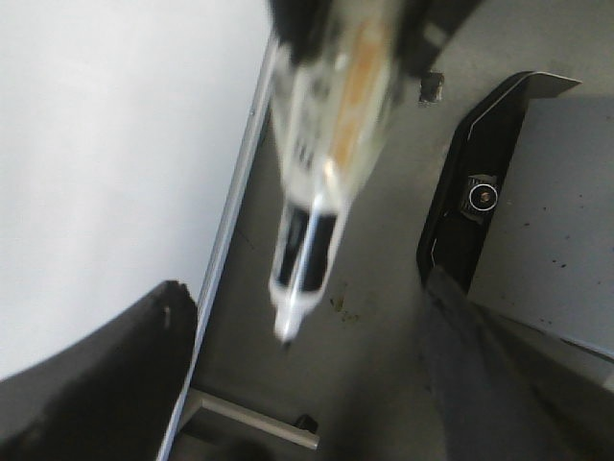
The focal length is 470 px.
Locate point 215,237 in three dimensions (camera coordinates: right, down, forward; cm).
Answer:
(-8.3, 2.6, 42.3)

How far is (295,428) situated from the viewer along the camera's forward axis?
1.034m

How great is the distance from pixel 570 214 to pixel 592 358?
18.4 centimetres

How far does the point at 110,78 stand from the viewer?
0.318 m

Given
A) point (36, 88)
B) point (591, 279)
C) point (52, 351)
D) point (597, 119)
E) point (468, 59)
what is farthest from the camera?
point (468, 59)

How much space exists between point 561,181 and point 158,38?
0.577 meters

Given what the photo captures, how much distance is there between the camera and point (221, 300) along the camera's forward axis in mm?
1121

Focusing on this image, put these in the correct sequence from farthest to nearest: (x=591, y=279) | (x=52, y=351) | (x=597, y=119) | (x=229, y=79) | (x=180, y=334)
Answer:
(x=597, y=119)
(x=591, y=279)
(x=229, y=79)
(x=52, y=351)
(x=180, y=334)

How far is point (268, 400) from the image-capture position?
43.49 inches

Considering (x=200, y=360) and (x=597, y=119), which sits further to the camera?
(x=200, y=360)

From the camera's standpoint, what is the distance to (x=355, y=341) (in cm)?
107.3

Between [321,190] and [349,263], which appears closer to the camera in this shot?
[321,190]

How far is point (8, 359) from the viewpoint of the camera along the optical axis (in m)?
0.316

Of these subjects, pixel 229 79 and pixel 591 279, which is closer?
pixel 229 79

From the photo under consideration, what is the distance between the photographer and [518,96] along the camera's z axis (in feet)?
2.879

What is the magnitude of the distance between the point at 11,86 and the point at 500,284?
2.294 feet

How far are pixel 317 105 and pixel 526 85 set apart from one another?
3.004 ft

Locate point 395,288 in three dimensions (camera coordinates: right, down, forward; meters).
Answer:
(0.197, 0.178, 1.056)

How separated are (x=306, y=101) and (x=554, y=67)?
1.078 m

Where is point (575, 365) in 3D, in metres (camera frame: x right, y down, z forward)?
(0.349, 0.204, 0.619)

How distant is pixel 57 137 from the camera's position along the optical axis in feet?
0.994

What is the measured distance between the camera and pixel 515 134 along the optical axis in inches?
34.18

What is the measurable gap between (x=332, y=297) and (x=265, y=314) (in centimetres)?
16.4
